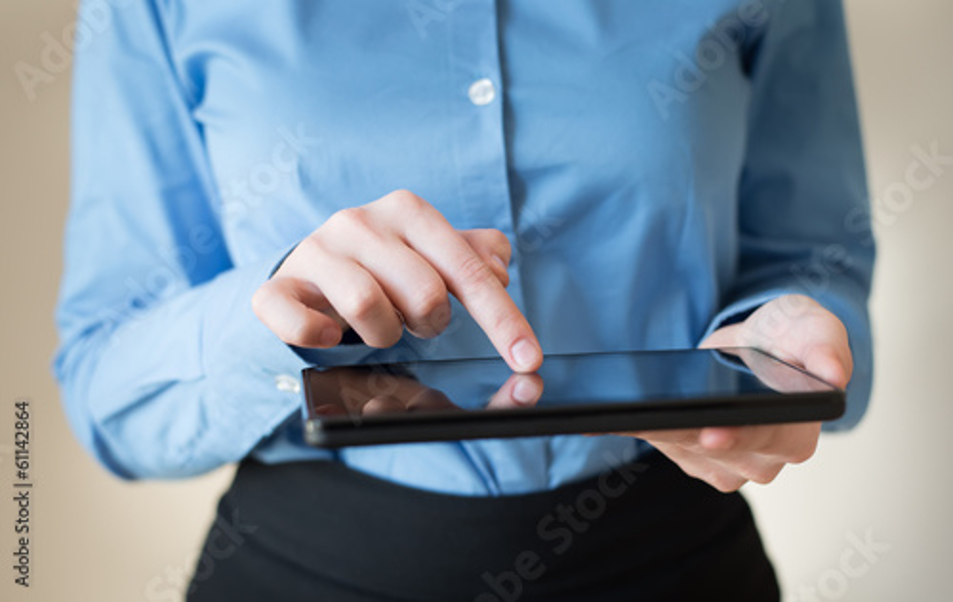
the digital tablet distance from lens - 56 cm
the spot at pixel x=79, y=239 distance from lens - 84 cm
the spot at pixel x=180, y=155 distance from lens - 83 cm
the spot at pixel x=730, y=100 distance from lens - 81 cm
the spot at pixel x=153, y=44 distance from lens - 80 cm
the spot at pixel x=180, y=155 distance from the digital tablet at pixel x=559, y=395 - 38 cm
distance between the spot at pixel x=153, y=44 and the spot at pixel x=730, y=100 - 37 cm
